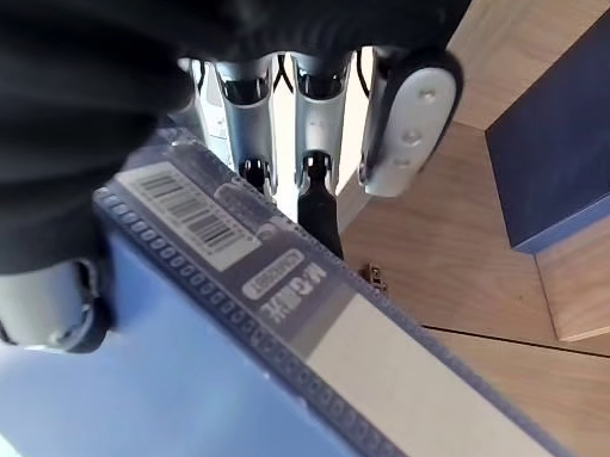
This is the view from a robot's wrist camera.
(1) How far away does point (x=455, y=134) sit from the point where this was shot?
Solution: Approximately 61.1 centimetres.
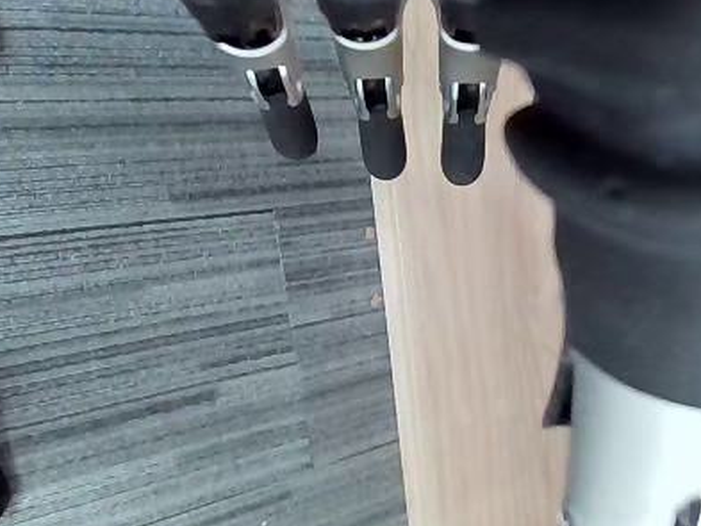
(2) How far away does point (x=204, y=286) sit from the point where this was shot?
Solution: Approximately 60.4 centimetres.
